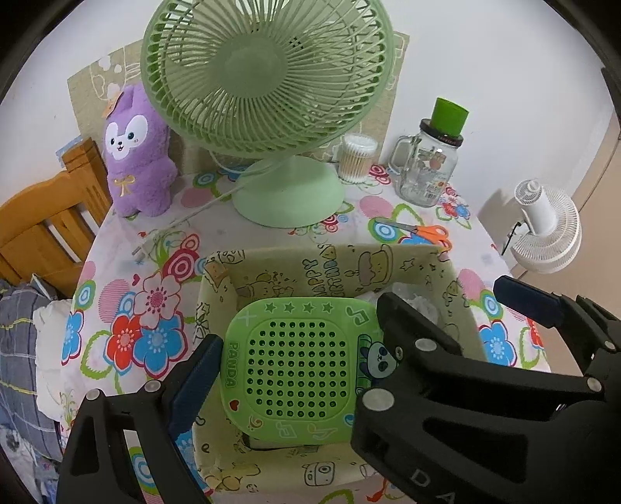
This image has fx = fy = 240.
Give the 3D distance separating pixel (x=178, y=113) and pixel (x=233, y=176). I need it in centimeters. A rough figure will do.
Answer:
Around 22 centimeters.
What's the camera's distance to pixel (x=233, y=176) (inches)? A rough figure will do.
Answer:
Around 15 inches.
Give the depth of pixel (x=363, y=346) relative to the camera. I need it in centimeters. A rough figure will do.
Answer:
Around 11 centimeters.
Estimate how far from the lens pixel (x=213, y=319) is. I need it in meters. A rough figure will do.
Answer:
Around 0.15 meters.
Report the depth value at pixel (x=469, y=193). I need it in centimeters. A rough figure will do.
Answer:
Around 56 centimeters.
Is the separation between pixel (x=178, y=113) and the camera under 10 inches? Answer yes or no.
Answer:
Yes.
